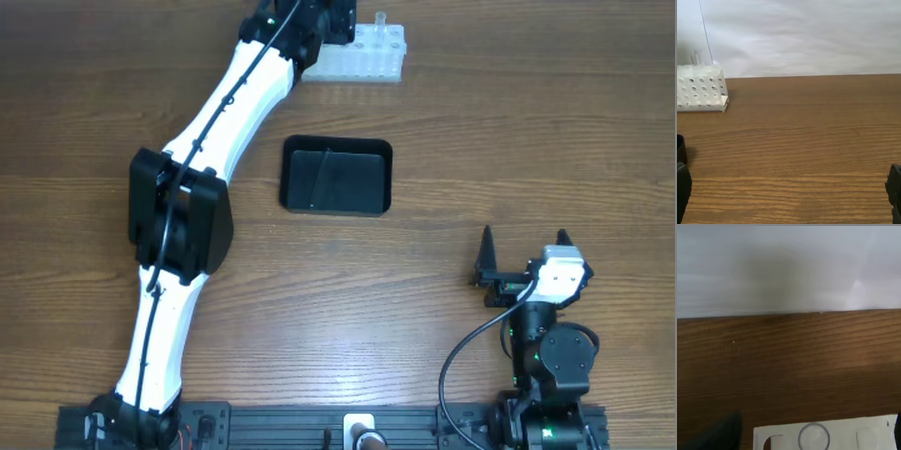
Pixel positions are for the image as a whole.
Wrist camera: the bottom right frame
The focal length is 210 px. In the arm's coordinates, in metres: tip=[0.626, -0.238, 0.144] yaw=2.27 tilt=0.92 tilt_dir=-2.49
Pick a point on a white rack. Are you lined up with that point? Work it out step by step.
White rack: pixel (864, 439)
Going straight down, the gripper lands at: (812, 433)
Error right in the image ≈ 0.036 m
Error up in the image ≈ -0.002 m
Image right, in the arm's axes = (cos(yaw), sin(yaw)) = (cos(2.27), sin(2.27)) = (-0.644, 0.765)
Image up, in the arm's axes = (-sin(yaw), cos(yaw)) = (-0.765, -0.644)
Move = error right * image right + error up * image up = 0.036 * (-0.644, 0.765) + (-0.002) * (-0.765, -0.644) = (-0.022, 0.029) m
Target = tip + move = (0.626, -0.238) + (-0.022, 0.029) = (0.604, -0.209) m
Length of the move = sqrt((-0.022)^2 + 0.029^2) = 0.036 m
Lined up (within 0.02 m)? 0.036 >= 0.02, so no
